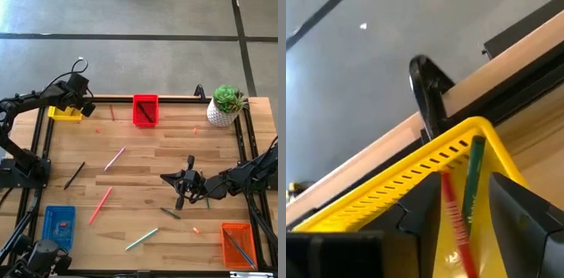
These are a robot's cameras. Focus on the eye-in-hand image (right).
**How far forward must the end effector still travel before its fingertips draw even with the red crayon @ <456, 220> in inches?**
~1.7in

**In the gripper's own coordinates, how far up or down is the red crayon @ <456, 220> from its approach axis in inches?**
down 2.1in

